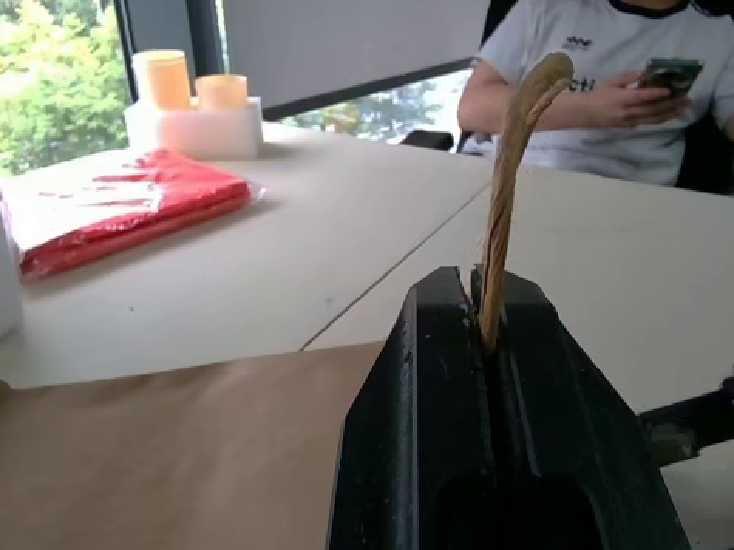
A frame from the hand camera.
The point at x=703, y=30 to the person @ x=621, y=31, how far? -> It comes to 136 mm.
The point at x=510, y=354 to the point at x=125, y=179, how far? -> It comes to 572 mm.
The point at x=36, y=417 to the point at x=223, y=96, how far? -> It comes to 489 mm.
